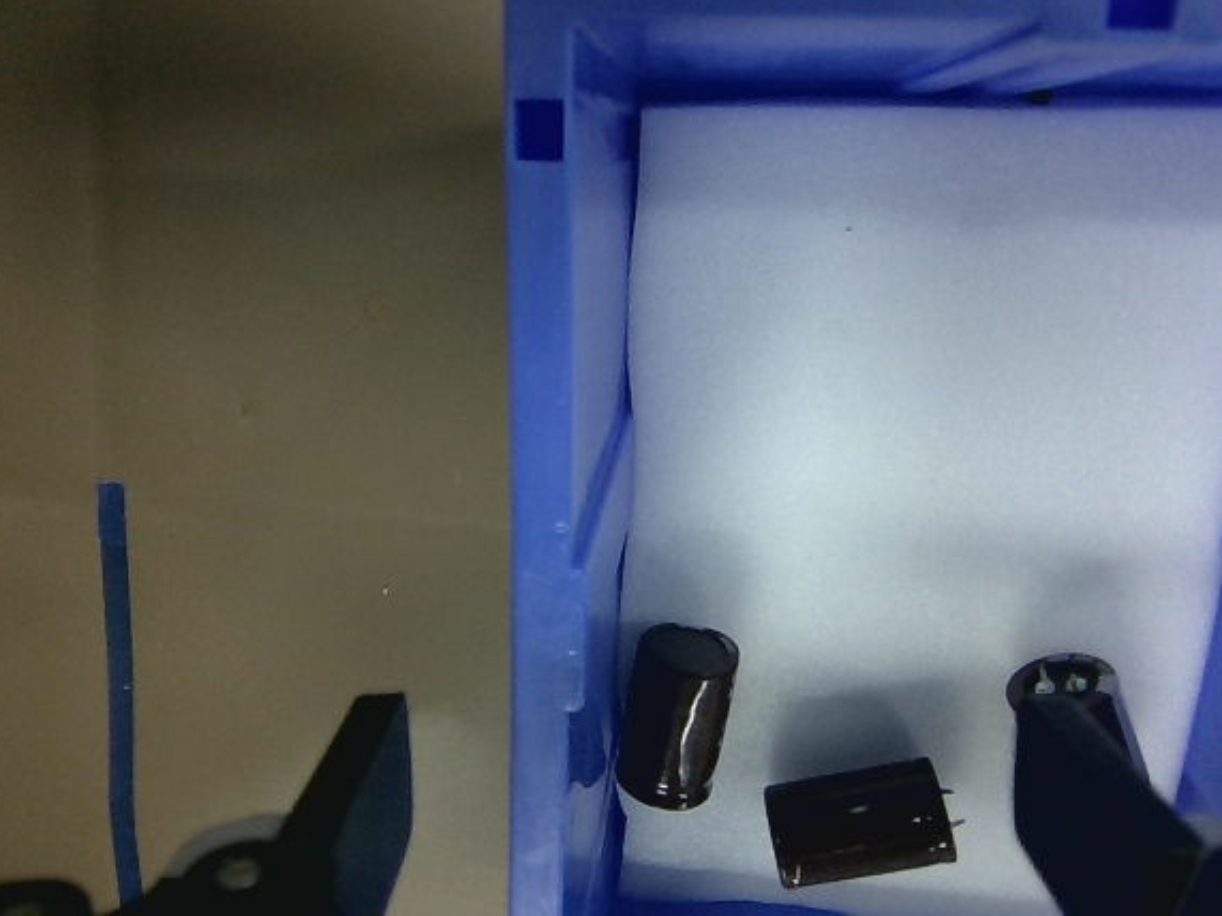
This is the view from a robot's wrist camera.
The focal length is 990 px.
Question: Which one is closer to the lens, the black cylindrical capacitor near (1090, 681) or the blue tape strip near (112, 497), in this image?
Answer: the black cylindrical capacitor

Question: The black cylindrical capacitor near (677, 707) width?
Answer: 1.1 in

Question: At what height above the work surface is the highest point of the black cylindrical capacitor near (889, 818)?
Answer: 2.0 in

